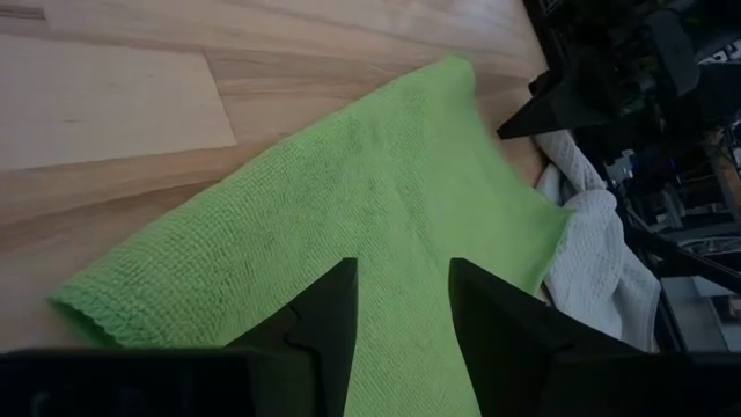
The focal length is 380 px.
Q1. Which half, bottom or top, does the light grey towel at (600, 283) occupy after the frame is given a three-quarter turn clockwise?
A1. Top

Q2. Is the horizontal gap from the light grey towel at (600, 283) to the left edge bigger than half the image width?
A2. Yes

